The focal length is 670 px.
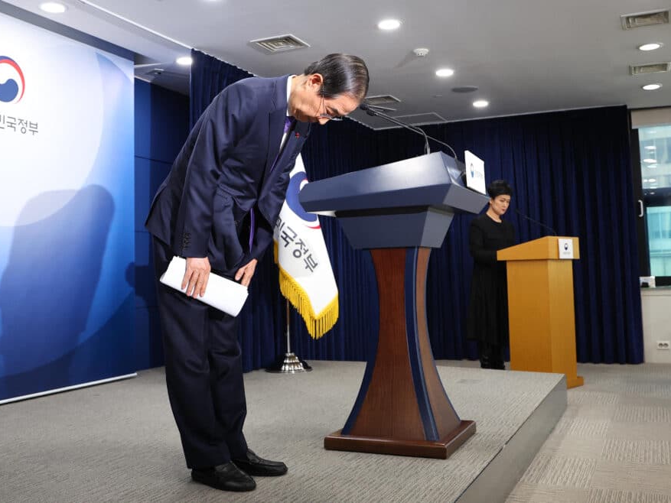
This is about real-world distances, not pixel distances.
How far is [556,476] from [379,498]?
1.07 meters

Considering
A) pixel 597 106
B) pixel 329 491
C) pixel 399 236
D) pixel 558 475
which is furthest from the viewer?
pixel 597 106

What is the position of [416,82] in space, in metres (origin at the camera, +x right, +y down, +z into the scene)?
(0.65, -1.35, 5.35)

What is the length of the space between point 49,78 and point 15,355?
1614 mm

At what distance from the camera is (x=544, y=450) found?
2.80 meters

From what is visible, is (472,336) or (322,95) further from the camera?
(472,336)

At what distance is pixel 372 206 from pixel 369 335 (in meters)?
0.41

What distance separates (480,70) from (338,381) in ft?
8.78

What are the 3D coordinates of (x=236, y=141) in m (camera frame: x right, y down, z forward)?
(-0.25, -0.28, 1.68)

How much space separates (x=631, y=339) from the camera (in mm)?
5923

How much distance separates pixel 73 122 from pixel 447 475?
3.24 meters

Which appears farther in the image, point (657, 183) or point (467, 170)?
point (657, 183)

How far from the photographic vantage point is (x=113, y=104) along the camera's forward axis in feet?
14.1

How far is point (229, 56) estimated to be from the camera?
462cm

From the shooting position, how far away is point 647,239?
6365 mm

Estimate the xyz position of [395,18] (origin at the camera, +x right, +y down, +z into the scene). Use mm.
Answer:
(356, -1391, 3982)

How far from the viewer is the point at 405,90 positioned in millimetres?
5550

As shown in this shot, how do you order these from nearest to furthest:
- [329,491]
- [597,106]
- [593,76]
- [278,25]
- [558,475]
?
[329,491] → [558,475] → [278,25] → [593,76] → [597,106]

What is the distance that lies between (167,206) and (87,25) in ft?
8.97

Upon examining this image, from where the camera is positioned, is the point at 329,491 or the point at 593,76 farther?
the point at 593,76

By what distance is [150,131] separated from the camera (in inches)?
205

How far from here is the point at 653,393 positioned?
13.8ft

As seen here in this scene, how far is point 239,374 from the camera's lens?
5.93 ft
